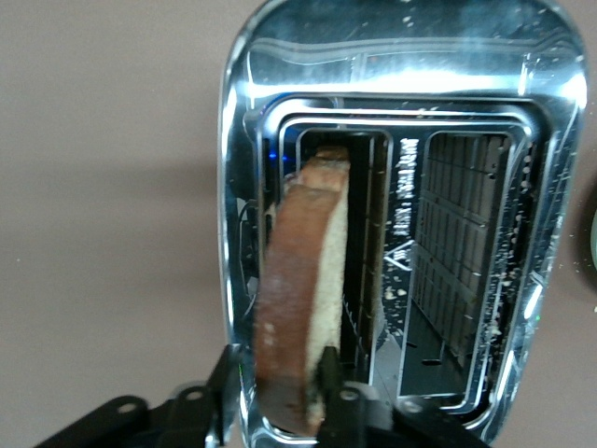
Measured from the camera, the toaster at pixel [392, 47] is 5.1 in away.
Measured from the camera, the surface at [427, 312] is 8.6 in away.
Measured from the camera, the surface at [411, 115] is 5.4 in away.
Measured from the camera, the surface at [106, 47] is 11.0 in away.
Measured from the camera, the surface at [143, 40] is 11.0 in away.
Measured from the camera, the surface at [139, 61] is 11.2 in away.
